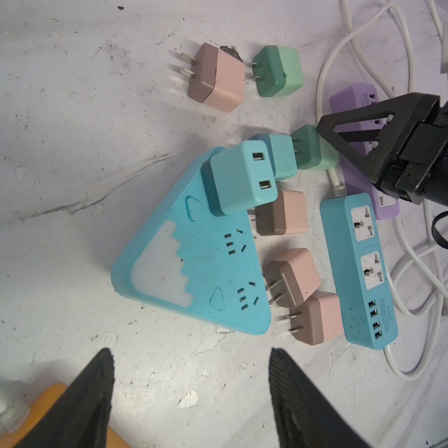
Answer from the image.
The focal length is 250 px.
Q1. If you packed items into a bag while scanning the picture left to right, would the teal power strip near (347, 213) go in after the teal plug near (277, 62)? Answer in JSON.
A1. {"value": "yes"}

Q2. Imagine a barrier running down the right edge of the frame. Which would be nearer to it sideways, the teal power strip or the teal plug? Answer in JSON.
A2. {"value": "the teal power strip"}

